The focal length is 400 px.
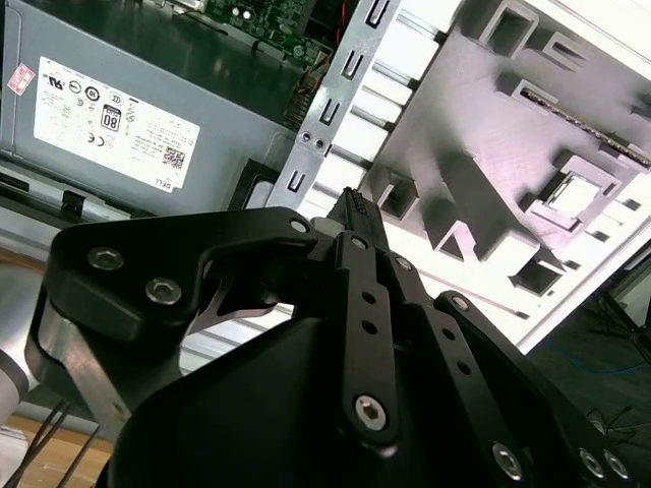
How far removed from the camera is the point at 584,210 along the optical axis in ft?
1.25

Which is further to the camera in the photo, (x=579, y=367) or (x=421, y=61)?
(x=579, y=367)

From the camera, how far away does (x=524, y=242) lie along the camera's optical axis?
0.24 meters

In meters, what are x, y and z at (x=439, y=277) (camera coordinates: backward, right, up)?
(-0.441, 0.126, -0.040)

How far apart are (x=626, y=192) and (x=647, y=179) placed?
0.02 metres

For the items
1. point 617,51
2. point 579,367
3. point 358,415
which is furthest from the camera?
point 579,367

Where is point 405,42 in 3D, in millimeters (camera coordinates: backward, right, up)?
(-318, 64, 158)

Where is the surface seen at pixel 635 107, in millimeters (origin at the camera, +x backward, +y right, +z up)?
(-331, 258, 111)

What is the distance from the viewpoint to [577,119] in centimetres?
31.1

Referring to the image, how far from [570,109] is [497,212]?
148mm

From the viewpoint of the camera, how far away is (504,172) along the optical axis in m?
0.37

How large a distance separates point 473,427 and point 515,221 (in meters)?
0.21

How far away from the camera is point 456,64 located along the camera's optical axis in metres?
0.32

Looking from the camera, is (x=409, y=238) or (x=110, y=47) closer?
(x=110, y=47)

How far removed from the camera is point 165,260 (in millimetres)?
86

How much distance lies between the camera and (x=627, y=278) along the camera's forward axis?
4.339 feet

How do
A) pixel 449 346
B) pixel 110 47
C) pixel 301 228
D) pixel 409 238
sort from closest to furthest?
pixel 449 346 → pixel 301 228 → pixel 110 47 → pixel 409 238

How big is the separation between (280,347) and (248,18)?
0.29 m

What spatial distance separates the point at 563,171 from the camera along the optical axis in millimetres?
352

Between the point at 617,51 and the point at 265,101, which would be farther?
the point at 617,51

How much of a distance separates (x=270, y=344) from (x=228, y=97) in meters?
0.15

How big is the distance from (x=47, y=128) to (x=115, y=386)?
0.19 metres

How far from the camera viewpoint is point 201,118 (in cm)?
19.7
